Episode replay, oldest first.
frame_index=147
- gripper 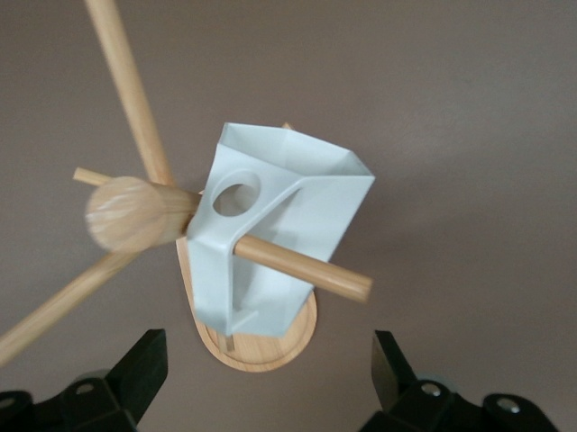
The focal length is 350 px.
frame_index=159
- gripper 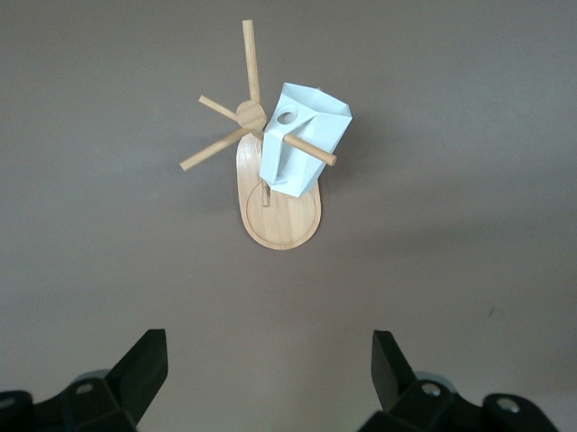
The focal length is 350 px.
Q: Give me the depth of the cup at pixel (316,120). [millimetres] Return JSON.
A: {"result_mm": 329}
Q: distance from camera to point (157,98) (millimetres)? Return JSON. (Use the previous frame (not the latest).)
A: {"result_mm": 391}
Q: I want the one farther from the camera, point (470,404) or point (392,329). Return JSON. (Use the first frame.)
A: {"result": "point (392,329)"}
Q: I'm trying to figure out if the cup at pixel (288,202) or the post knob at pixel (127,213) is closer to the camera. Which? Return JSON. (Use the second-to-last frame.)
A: {"result": "post knob"}
